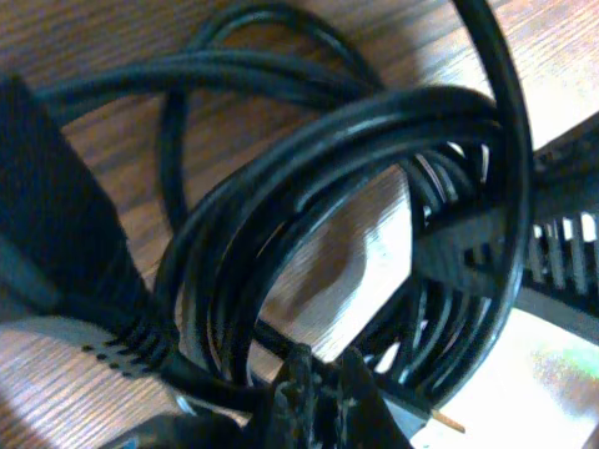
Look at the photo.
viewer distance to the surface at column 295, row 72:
11.5 cm
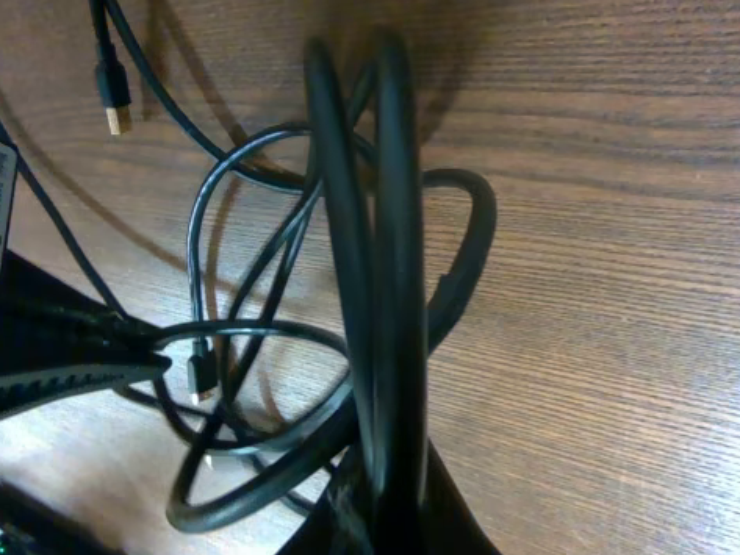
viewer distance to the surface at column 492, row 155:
17.3 cm
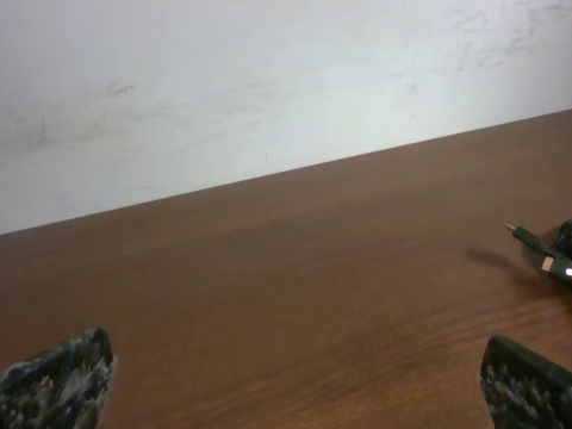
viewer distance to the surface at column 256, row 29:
56.1 cm
